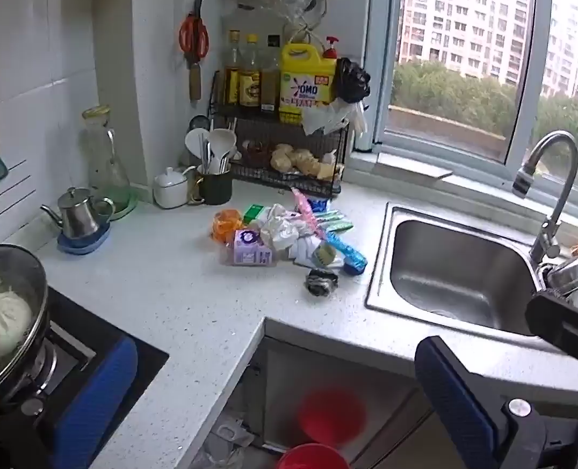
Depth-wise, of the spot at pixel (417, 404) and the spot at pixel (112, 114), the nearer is the spot at pixel (417, 404).
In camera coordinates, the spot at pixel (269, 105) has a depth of 84.4 cm.
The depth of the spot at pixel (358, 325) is 52.4 cm.
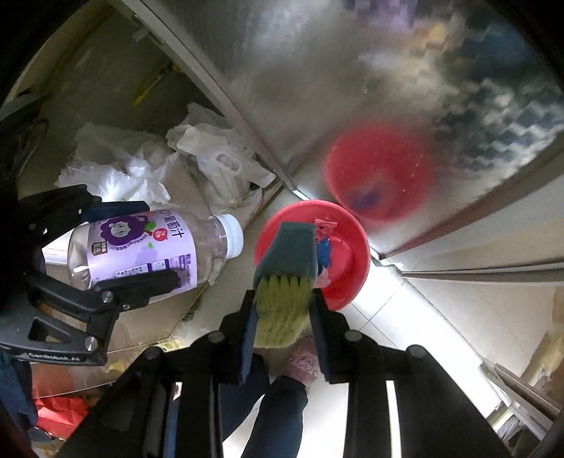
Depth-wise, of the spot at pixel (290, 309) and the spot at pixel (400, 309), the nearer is the spot at pixel (290, 309).
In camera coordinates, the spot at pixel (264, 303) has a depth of 10.2 cm.
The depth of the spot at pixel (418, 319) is 47.9 cm.
